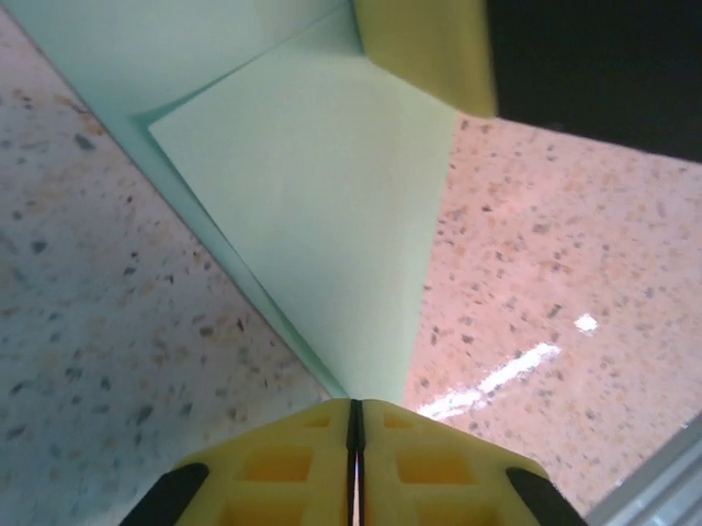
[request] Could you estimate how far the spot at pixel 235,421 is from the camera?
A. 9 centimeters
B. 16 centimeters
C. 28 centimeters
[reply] A.
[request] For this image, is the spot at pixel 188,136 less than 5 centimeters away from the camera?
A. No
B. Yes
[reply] A.
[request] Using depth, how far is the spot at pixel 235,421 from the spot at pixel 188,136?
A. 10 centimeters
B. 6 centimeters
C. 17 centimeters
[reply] B.
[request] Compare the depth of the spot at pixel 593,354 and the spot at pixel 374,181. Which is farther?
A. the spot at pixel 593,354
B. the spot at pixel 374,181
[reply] A.
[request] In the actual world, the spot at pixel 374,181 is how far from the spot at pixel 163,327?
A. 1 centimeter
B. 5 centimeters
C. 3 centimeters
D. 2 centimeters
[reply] B.
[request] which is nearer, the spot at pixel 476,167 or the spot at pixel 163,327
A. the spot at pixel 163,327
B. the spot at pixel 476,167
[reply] A.
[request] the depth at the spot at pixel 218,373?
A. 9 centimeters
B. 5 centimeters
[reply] A.
